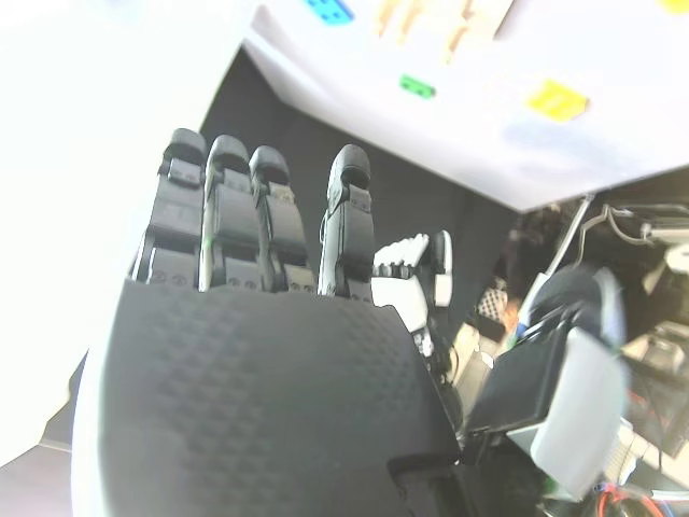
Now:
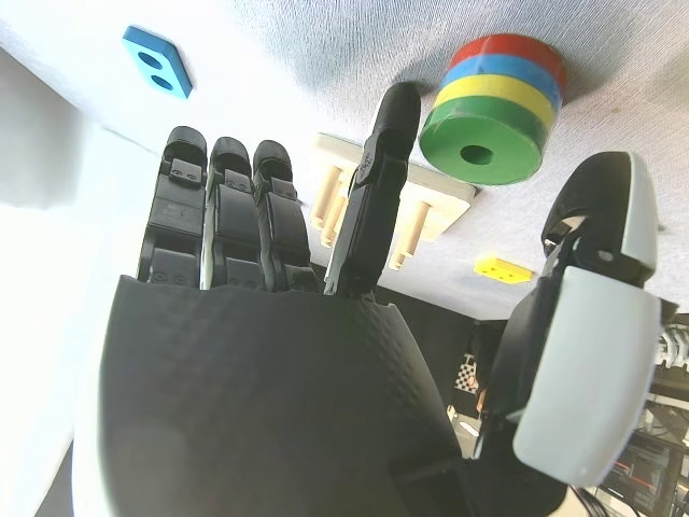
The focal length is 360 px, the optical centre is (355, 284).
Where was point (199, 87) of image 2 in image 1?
out of view
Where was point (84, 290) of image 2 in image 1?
[140, 113]
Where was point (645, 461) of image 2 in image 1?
[661, 395]
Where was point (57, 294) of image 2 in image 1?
[116, 113]
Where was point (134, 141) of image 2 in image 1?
out of view
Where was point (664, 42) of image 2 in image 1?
out of view
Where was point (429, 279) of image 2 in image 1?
[473, 140]
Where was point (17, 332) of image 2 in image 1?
[82, 145]
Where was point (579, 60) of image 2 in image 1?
out of view
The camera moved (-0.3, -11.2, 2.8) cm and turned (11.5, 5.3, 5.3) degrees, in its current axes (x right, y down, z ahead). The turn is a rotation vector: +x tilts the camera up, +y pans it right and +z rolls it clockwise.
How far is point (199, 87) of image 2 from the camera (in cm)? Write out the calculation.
Same point in image 1: out of view, so can't triangulate
Depth ≈ 22.4 cm
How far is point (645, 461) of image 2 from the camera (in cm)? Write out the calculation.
Same point in image 1: (661, 395)
Lens distortion: too large to triangulate
Depth ≈ 177.4 cm
